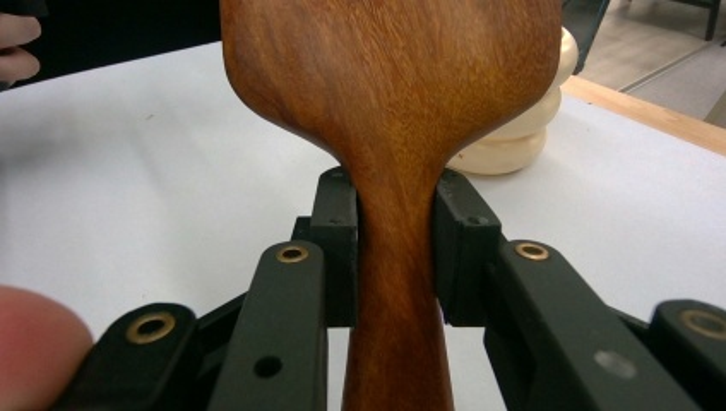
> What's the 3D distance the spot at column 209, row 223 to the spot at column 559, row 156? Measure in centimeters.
28.7 centimeters
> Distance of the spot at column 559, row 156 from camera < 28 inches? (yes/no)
Yes
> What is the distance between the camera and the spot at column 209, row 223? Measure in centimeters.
26.0 centimeters
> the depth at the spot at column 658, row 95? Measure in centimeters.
196.7 centimeters
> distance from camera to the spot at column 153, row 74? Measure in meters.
0.433 meters
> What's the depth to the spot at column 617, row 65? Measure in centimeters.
225.3 centimeters
